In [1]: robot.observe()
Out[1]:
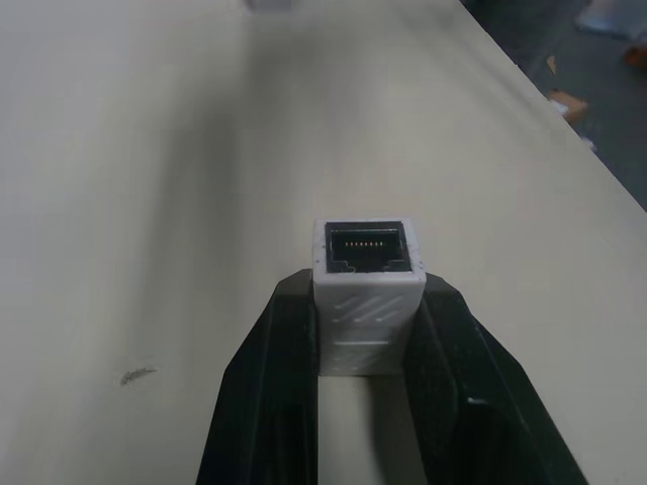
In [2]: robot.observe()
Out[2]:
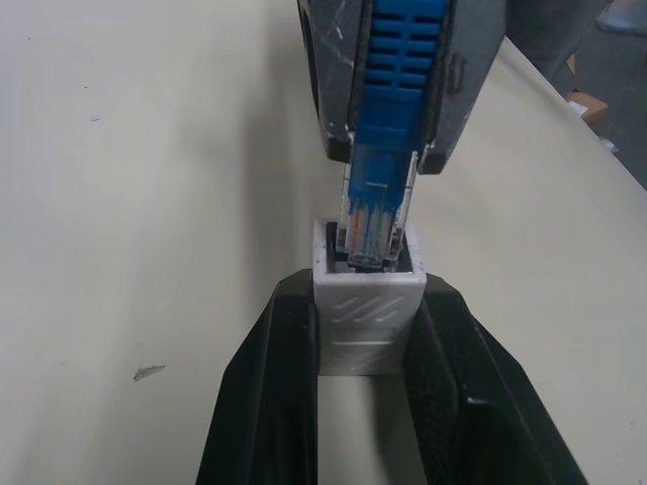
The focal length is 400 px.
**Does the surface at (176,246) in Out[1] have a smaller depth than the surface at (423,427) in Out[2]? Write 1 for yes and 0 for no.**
0

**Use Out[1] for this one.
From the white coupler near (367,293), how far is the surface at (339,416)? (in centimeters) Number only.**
3.4

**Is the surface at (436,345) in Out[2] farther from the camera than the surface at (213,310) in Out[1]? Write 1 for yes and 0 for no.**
0

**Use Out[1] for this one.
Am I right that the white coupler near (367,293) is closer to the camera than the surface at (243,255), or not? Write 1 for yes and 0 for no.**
1

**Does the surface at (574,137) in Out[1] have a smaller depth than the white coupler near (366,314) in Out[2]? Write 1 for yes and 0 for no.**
0

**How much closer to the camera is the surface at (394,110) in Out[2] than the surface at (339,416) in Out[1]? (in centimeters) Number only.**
2.7

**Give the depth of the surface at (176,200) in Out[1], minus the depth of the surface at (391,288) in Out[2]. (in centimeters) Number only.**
6.1

